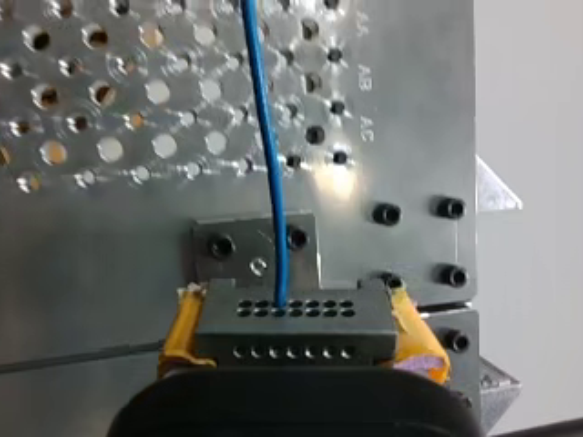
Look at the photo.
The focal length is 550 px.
Input: Could you check which is nearer to the camera, the spot at pixel (549, 295) or the spot at pixel (212, 204)?
Output: the spot at pixel (212, 204)
Input: For this image, determine the depth of the table seen at (31, 264). Use mm.
Output: 207 millimeters
Input: What depth would a depth sensor at the camera report for the plate seen at (252, 248)? Use mm.
Output: 220 millimeters
Input: is the spot at pixel (578, 106) closer than 110 millimeters to the camera
Reply YES or NO.
Output: NO
Input: How distant is the table seen at (31, 264) from the plate seen at (252, 248)? Use mm.
Output: 84 millimeters
Input: What is the distance between the camera and the spot at pixel (556, 42)? Use mm.
Output: 271 millimeters
Input: Check whether the spot at pixel (86, 272) lies at a greater depth than the spot at pixel (574, 321). Reply YES or NO.
Output: NO
Input: Length of the straight line joining the spot at pixel (549, 295) and the spot at pixel (556, 42)? Use mm.
Output: 129 millimeters
